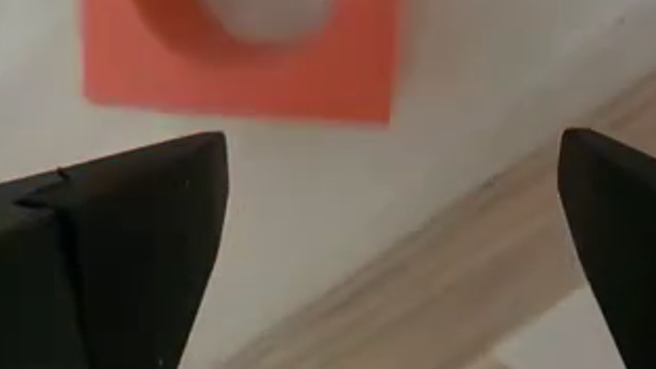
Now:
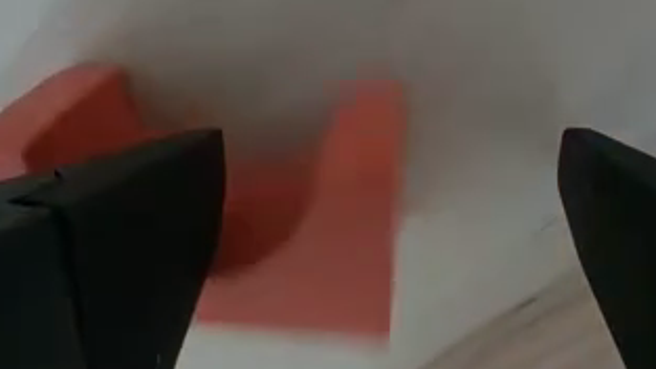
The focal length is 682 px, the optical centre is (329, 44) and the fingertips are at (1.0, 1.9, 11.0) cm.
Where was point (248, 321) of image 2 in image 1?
[276, 112]
